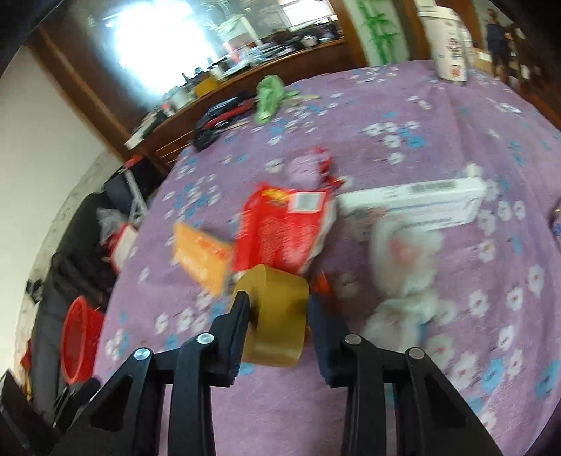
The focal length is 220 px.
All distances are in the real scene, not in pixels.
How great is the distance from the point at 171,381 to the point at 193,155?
20.48 inches

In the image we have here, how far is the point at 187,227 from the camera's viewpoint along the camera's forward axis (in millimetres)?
220

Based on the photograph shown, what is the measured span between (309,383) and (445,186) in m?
0.167

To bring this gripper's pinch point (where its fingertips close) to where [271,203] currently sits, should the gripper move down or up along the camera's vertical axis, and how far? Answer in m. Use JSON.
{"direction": "up", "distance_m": 0.068}

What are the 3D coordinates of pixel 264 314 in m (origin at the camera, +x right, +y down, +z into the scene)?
(-0.006, 0.038, 0.109)

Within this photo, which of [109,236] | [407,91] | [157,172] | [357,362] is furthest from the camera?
[157,172]

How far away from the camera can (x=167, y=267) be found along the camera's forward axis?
10.79 inches

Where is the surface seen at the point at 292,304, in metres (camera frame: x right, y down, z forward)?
(0.009, 0.035, 0.116)

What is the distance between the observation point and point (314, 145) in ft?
0.907

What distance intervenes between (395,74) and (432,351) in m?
0.545

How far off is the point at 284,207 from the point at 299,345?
110 mm

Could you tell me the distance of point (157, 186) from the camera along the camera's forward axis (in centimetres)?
116.0

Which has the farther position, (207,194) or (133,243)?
(133,243)

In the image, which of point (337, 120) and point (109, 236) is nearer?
point (337, 120)

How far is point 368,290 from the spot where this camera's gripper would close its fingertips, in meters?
0.070

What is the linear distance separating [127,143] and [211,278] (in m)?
1.256

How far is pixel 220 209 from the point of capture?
0.288 metres

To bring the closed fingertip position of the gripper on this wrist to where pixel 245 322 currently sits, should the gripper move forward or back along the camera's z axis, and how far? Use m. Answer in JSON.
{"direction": "back", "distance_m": 0.035}

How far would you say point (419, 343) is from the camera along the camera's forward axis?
0.109 meters

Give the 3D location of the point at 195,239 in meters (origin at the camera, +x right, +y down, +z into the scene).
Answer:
(-0.083, -0.002, 0.207)

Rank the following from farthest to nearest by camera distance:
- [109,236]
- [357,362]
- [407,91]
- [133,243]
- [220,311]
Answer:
[109,236] > [133,243] > [407,91] > [220,311] > [357,362]

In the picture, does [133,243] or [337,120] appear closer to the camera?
[337,120]

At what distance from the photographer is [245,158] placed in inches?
13.42

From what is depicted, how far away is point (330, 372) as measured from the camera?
0.212 feet

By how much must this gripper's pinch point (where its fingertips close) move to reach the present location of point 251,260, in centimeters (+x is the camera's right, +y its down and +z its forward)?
(-2.0, -2.3, 2.8)

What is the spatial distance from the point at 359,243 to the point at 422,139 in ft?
0.575

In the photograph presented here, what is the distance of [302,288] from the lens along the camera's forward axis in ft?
0.408
